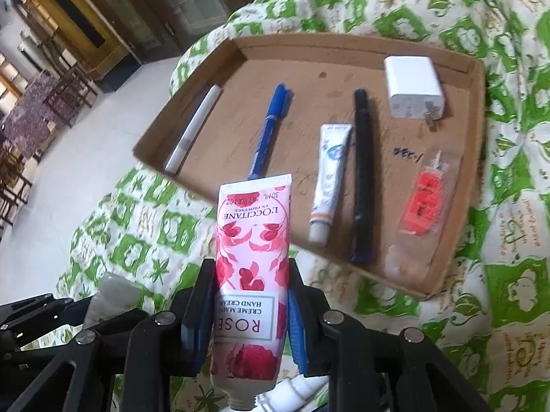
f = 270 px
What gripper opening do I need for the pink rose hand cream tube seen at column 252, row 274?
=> Around 3 centimeters across.
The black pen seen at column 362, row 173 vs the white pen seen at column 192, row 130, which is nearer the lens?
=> Closer: the black pen
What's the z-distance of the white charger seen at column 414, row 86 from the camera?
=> 17 centimeters or so.
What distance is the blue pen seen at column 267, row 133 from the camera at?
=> 24 centimeters from the camera.
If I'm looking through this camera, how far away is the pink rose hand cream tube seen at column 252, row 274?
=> The pink rose hand cream tube seen at column 252, row 274 sits about 10 centimeters away.
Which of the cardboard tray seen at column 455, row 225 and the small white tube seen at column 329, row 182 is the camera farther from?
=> Probably the small white tube.
